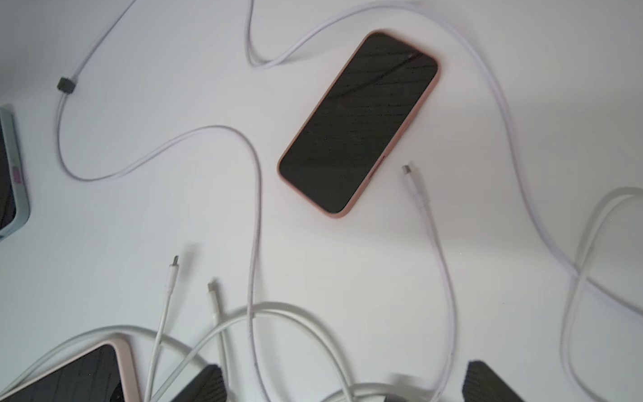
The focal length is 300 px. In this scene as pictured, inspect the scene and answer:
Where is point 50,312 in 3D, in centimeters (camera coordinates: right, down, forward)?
(-26.1, 10.1, 31.6)

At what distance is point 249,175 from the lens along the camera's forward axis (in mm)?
290

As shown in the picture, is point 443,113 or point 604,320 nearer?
point 604,320

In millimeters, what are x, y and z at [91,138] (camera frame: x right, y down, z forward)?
(-253, -64, 363)

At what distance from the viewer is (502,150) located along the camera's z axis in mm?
226

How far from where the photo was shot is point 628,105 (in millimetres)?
206

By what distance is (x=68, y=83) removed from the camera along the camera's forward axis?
0.386 metres

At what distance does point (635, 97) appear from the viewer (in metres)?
0.206

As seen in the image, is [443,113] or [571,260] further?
[443,113]

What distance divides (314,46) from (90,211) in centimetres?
27.8

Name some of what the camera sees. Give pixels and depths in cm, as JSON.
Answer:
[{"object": "salmon-cased phone", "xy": [359, 122], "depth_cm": 25.9}]

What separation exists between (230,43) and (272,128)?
113mm

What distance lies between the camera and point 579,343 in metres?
0.181

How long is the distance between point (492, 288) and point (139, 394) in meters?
0.298

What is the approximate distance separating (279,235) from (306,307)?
0.199 feet

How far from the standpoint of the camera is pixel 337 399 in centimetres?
21.5

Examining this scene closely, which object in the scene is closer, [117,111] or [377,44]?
[377,44]

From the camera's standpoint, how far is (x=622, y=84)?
211 millimetres
